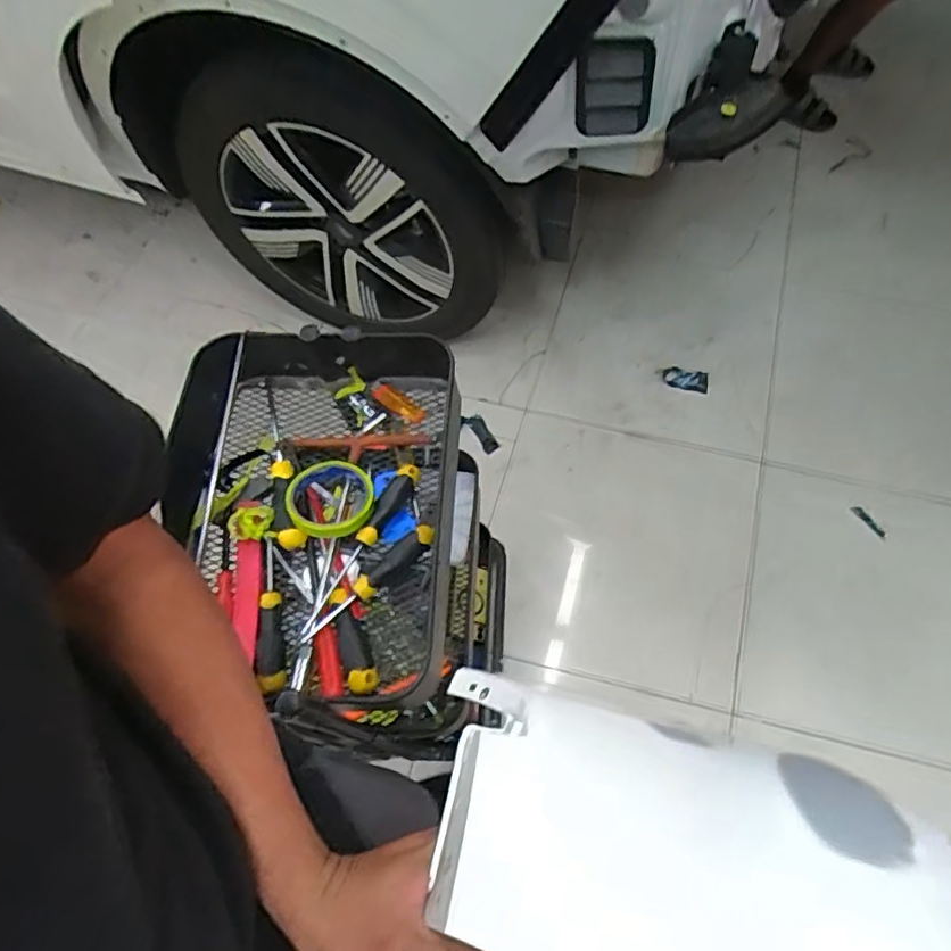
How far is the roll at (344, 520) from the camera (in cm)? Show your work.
Edges: (284, 499), (374, 499)
True size parallel to the image plane ≈ 10.3 cm
Apparent size = 374 - 284 = 90 px
Focal length ≈ 640 px
Distance = focal length × true size / apparent size = 640 × 10.3 / 90 = 73.2 cm
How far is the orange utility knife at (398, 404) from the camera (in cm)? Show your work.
Edges: (373, 386), (422, 420)
True size parallel to the image plane ≈ 7.7 cm
Apparent size = √((422 - 373)² + (420 - 386)²) = 60 px
Distance = focal length × true size / apparent size = 640 × 7.7 / 60 = 82.1 cm
